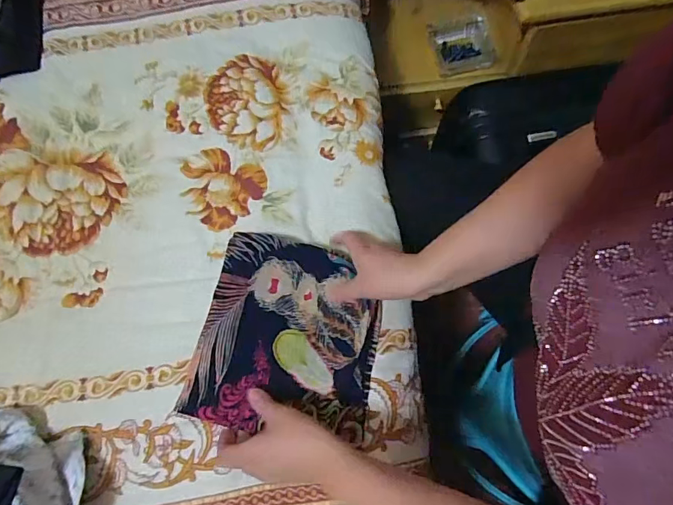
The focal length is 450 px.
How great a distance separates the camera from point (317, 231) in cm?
55.6

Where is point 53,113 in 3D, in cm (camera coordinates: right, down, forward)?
(-38.2, -18.8, 62.0)

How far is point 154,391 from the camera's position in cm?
49.9

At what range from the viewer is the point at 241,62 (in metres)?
0.618

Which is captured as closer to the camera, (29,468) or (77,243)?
(29,468)

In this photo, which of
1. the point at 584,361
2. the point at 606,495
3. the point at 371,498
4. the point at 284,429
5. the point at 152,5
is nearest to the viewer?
the point at 606,495

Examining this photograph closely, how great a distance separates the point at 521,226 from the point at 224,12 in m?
0.500

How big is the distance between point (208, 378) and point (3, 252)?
1.059 feet

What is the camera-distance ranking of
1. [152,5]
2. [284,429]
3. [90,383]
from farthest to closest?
[152,5]
[90,383]
[284,429]

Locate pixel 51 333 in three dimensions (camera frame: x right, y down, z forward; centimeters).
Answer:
(-33.3, 9.5, 53.6)

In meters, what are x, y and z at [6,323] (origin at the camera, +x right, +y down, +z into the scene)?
(-0.390, 0.084, 0.545)

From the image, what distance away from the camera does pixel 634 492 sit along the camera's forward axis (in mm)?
211

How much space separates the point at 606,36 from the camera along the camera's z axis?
746mm

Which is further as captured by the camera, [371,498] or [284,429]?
[284,429]

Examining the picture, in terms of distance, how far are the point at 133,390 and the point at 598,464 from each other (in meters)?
0.450

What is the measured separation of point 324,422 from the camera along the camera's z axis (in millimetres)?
472

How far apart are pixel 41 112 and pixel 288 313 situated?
17.49 inches

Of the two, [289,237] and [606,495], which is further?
[289,237]

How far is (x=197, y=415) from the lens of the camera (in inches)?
18.78

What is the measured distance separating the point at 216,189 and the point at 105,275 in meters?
0.169

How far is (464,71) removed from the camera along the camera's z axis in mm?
822

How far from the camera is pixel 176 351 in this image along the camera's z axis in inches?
20.15

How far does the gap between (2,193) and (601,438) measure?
0.689 m
